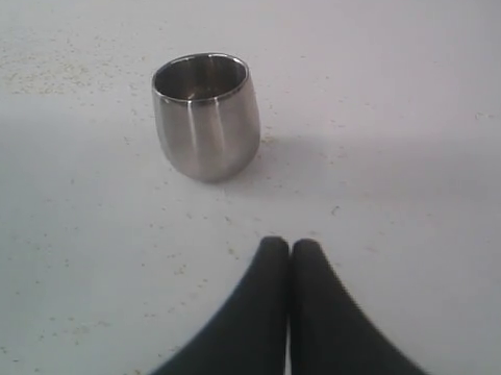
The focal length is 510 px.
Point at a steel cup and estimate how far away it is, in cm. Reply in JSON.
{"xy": [205, 118], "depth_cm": 35.2}
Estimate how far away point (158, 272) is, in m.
0.328
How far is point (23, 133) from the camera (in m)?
0.462
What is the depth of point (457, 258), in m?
0.321
